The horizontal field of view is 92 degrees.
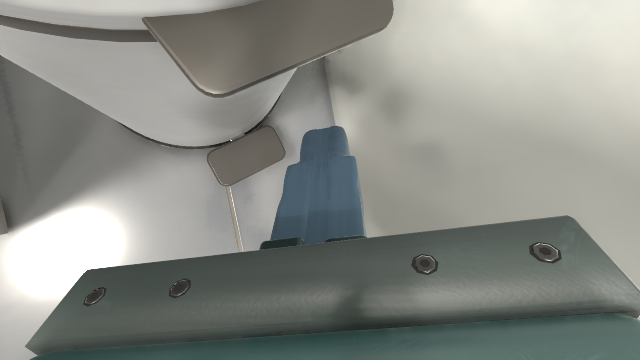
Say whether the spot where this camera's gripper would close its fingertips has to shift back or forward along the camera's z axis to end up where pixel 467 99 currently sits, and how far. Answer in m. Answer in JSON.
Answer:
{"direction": "forward", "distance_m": 0.072}

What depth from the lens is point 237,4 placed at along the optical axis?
0.087 metres

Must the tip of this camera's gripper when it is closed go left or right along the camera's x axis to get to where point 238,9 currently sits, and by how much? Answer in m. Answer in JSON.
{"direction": "left", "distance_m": 0.027}

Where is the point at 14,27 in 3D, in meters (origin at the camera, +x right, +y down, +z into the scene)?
(-0.085, -0.043, 0.086)

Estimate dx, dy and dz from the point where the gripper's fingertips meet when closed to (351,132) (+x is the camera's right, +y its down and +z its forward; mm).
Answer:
(40, -48, 273)

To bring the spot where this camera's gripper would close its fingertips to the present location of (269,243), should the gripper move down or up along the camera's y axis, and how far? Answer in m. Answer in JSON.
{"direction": "down", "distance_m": 0.034}

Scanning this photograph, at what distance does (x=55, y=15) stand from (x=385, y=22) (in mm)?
91

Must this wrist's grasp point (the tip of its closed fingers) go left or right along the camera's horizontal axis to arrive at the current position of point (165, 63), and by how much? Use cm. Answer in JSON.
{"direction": "left", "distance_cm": 6.3}

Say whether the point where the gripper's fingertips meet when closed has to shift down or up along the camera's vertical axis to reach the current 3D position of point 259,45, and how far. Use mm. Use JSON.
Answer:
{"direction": "up", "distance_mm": 22}

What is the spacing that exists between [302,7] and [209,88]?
0.038m

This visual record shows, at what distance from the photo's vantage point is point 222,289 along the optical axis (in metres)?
0.063

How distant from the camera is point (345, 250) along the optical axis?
65mm

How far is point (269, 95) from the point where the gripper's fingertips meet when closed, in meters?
0.128

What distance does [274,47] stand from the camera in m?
0.091

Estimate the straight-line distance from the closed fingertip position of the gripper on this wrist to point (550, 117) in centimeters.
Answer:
12.7

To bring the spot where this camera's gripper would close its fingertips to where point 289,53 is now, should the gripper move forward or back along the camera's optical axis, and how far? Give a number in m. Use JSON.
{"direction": "back", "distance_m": 0.060}

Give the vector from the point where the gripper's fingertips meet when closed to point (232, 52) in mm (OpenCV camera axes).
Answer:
(-28, -19, -65)

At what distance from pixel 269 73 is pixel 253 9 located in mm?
18

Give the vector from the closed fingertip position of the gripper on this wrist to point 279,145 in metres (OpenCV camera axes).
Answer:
(-0.057, -0.028, 0.253)

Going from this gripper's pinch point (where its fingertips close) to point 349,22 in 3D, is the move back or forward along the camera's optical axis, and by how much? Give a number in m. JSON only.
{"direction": "back", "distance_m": 0.054}
